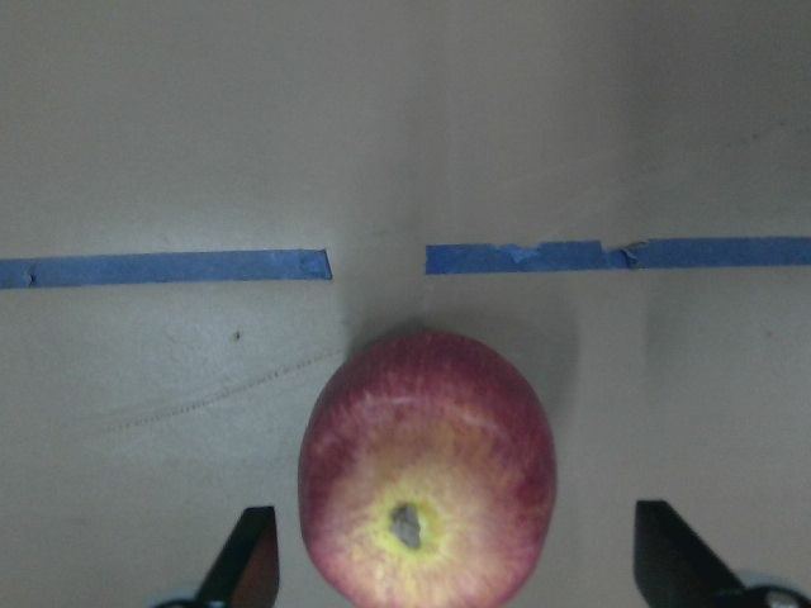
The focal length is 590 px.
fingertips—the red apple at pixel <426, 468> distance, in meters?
0.022 m

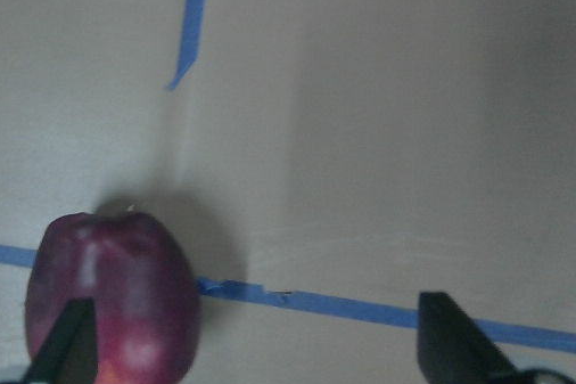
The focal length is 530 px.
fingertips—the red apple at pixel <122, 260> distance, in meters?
0.093 m

